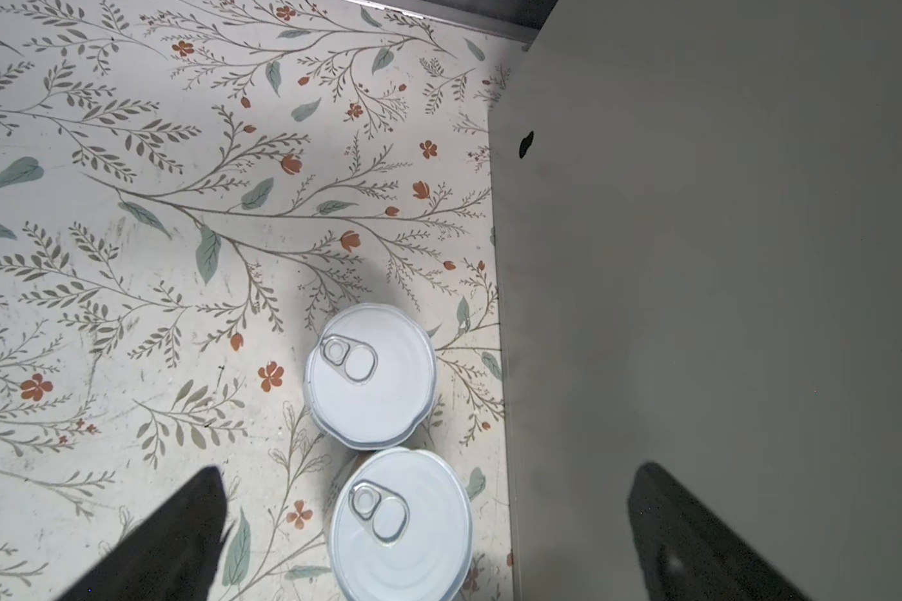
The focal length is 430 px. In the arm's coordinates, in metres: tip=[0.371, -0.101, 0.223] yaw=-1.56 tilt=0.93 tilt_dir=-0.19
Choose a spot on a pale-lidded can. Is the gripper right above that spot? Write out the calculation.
Pale-lidded can: at (369, 379)
Going straight down, the gripper lands at: (350, 473)
Error right in the picture ≈ 0.007 m
Error up in the picture ≈ 0.045 m
Picture right, in the arm's axes = (cos(yaw), sin(yaw)) = (cos(-1.56), sin(-1.56)) = (0.011, -1.000)
Picture up, in the arm's axes = (-sin(yaw), cos(yaw)) = (1.000, 0.011)
Move = error right × picture right + error up × picture up = 0.007 × (0.011, -1.000) + 0.045 × (1.000, 0.011) = (0.045, -0.007) m
New position = tip + move = (0.371, -0.101) + (0.045, -0.007) = (0.416, -0.108) m
Distance to move = √(0.045² + (-0.007)²) = 0.046 m
Lined up (within 0.02 m)? 0.046 ≥ 0.02, so no
